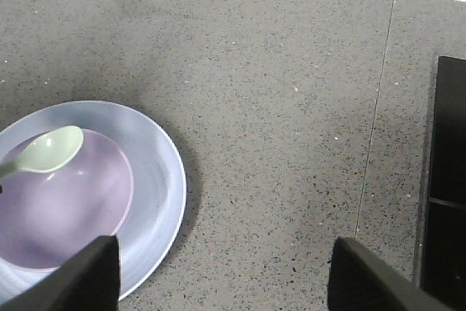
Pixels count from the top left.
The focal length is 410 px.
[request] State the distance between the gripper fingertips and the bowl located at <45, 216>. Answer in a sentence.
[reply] Right now, the bowl located at <45, 216> is 32.9 centimetres from the gripper tips.
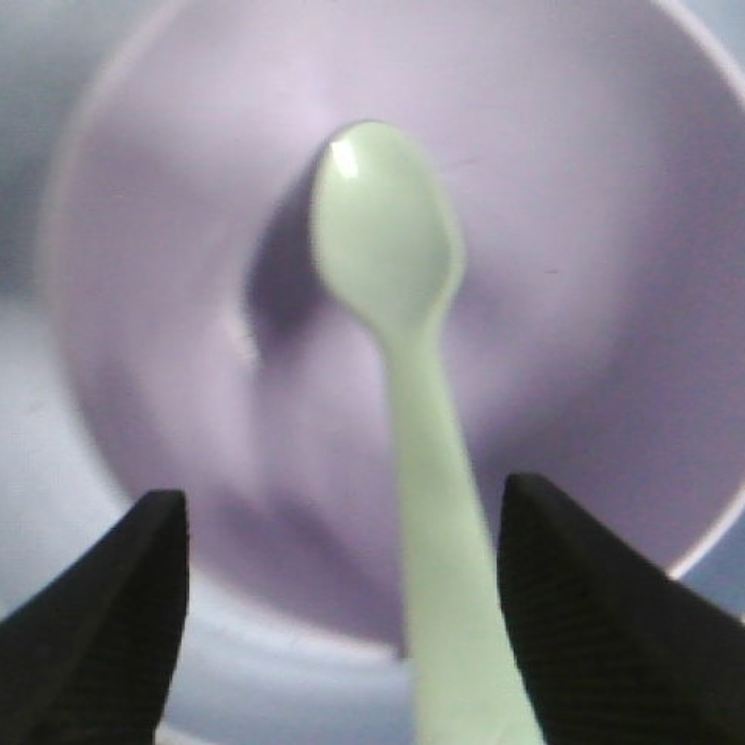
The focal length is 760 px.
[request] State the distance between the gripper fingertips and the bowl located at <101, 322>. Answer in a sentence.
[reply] Right now, the bowl located at <101, 322> is 6.0 centimetres from the gripper tips.
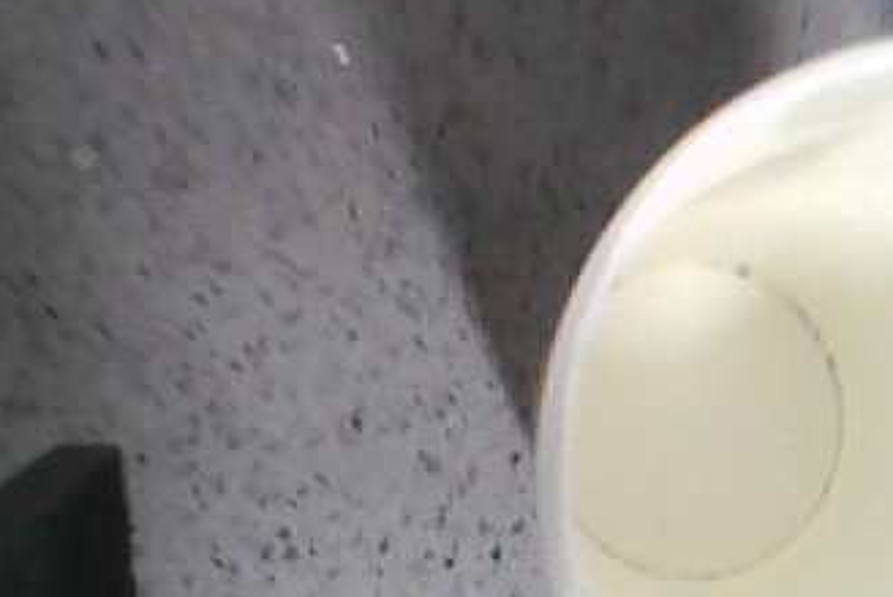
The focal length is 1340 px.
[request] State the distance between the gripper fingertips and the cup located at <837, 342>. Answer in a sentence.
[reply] Right now, the cup located at <837, 342> is 13.7 centimetres from the gripper tips.
